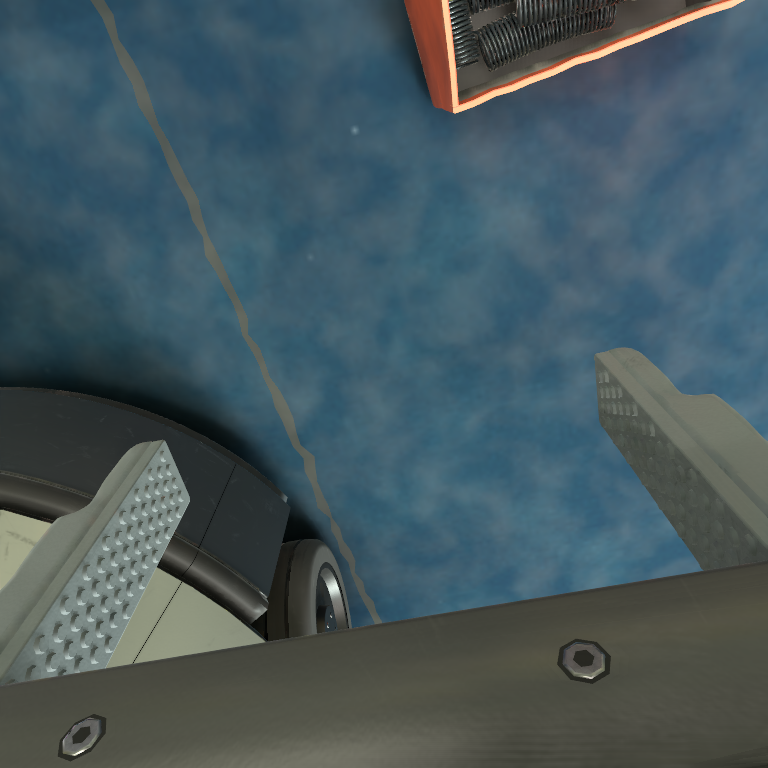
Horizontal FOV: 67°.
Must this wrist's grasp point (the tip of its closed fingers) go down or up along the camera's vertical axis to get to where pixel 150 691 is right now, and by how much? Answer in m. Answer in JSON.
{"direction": "down", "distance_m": 0.021}

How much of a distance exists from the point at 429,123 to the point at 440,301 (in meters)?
0.13

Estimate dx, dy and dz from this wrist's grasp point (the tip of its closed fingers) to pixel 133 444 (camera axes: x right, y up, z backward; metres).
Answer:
(-0.181, -0.032, -0.272)

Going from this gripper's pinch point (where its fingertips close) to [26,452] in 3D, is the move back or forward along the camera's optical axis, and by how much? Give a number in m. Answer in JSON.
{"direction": "forward", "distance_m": 0.227}

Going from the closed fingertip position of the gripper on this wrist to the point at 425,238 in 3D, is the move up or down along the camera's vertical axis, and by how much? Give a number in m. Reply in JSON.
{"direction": "up", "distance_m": 0.127}

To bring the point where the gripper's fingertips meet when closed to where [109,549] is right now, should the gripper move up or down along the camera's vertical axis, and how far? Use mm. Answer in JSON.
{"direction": "down", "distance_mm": 22}

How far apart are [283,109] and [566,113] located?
0.20m

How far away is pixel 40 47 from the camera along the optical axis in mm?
407

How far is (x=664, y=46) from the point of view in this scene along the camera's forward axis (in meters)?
0.41

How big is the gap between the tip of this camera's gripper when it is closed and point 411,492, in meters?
0.41

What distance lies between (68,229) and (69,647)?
437 mm

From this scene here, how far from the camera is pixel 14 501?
34.5 cm

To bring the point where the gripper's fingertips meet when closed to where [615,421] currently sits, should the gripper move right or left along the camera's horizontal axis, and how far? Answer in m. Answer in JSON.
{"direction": "right", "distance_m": 0.055}

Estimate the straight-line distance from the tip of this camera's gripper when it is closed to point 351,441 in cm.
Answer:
38.4

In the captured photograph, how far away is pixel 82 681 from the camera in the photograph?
0.216 ft

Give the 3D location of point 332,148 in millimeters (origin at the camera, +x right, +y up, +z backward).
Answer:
(-38, 175, -433)

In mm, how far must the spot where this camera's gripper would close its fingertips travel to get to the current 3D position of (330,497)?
420

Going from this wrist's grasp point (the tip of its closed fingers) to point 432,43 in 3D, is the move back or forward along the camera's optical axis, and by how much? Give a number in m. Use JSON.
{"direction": "forward", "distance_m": 0.200}

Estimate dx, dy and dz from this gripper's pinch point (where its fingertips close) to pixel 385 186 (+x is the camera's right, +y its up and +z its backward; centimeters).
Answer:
(0.2, 16.2, -29.2)

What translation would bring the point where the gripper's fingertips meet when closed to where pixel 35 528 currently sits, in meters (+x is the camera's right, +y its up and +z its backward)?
(-0.199, -0.071, -0.183)
